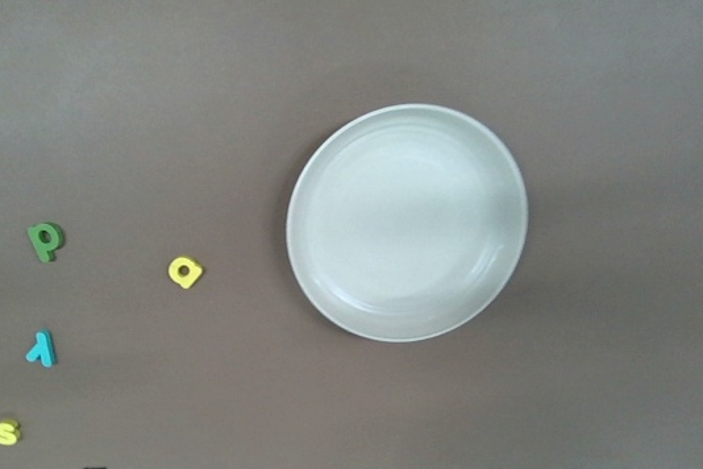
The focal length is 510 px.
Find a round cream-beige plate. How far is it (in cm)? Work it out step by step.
Position in the image: (332, 149)
Edges: (286, 223), (527, 223)
Apparent size = 527 - 286 = 241 px
Physical size ≈ 19.9 cm
Distance from the camera = focal length * physical size / apparent size = 510 * 19.9 / 241 = 42.1 cm
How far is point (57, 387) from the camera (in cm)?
49.2
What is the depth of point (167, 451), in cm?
51.6
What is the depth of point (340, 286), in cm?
45.4
